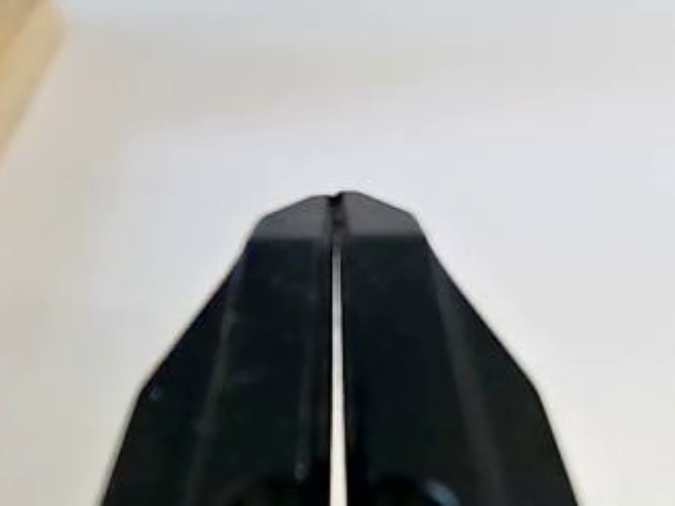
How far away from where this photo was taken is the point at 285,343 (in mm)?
67

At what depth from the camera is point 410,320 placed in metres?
0.070

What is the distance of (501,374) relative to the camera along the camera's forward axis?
6.7 centimetres

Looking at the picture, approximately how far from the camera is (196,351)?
6.7 centimetres

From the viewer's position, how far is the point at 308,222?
0.085 meters

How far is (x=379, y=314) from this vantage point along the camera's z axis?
7.0 centimetres

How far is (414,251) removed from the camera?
0.258 feet

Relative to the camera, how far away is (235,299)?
71 mm
